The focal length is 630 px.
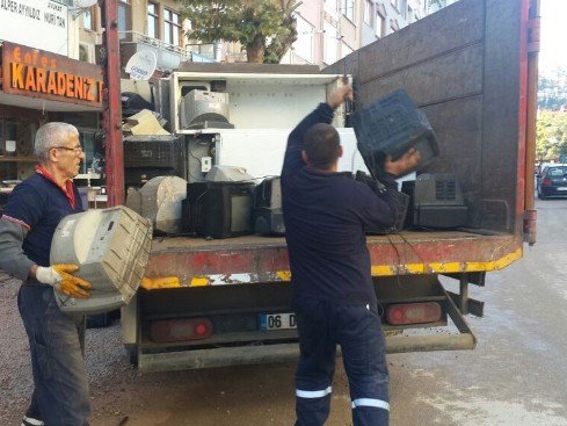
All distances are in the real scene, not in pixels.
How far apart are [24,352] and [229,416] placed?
2.38 metres

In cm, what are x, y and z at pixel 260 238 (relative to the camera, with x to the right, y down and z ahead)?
(-15, 16, 406)

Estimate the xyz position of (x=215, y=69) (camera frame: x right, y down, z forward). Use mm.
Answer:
(-724, -1520, 6648)

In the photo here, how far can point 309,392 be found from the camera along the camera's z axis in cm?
335

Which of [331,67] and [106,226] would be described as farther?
[331,67]

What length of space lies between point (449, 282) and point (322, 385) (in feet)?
9.98

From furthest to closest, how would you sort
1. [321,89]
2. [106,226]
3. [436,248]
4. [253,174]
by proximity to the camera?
[321,89] → [253,174] → [436,248] → [106,226]

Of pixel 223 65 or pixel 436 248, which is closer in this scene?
pixel 436 248

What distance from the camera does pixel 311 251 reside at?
3184mm

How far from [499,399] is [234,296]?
2.02 m

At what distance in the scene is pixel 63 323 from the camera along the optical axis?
10.1 feet

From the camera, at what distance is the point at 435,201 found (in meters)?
4.34

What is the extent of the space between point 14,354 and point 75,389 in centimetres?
276

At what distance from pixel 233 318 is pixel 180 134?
8.98ft

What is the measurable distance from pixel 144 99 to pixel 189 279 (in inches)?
153

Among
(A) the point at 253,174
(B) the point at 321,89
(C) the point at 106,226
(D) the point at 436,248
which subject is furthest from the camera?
(B) the point at 321,89

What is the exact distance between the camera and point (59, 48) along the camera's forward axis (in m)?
13.6

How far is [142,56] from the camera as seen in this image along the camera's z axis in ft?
24.7

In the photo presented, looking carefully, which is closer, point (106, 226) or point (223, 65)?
point (106, 226)

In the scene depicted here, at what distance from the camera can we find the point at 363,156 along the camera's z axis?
3.96 metres

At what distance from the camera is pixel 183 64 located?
22.2ft

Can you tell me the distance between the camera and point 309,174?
10.5ft

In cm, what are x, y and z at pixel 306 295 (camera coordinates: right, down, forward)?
(12, 42, 319)
